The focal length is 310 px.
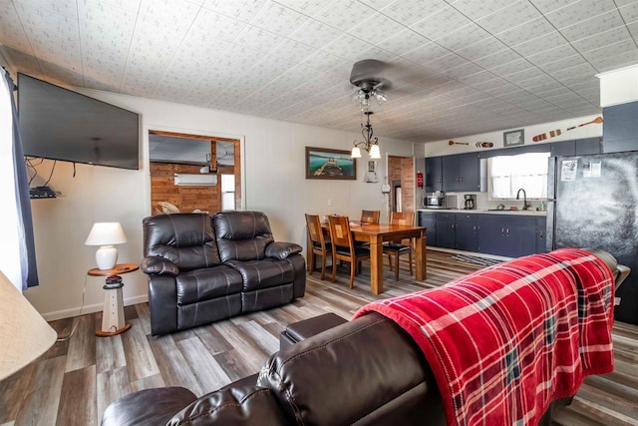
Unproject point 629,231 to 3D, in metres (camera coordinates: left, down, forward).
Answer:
(-2.62, 0.16, 2.58)

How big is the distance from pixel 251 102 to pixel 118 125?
1.45 metres

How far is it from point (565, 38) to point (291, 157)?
3403mm

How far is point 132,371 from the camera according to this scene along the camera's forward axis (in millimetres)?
2121

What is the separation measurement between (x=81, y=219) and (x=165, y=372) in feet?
6.87

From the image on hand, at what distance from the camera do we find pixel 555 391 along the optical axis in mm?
1174

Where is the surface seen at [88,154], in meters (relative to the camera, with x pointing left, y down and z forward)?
(2.12, -0.54, 2.81)

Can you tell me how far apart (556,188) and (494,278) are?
2709 millimetres

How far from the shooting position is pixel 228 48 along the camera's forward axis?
239 cm

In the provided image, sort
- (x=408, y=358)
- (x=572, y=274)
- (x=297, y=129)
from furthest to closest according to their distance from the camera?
(x=297, y=129) > (x=572, y=274) > (x=408, y=358)

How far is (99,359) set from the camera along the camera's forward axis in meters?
2.28

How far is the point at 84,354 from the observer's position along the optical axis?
7.73ft

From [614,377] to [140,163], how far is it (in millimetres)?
4602

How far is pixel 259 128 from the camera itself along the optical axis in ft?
14.6

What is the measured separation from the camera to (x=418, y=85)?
3188 millimetres

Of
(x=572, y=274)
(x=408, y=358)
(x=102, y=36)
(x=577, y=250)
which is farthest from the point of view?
(x=102, y=36)

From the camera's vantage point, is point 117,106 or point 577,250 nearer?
point 577,250

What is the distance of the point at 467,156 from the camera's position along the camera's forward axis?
6.05 meters

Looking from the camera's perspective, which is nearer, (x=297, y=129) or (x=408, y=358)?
(x=408, y=358)

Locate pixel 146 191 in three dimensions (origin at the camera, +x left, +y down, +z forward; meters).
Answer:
(2.03, -0.26, 3.59)

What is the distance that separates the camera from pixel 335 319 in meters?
1.61

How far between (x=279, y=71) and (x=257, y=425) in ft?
9.45

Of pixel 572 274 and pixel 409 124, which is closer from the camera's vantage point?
pixel 572 274
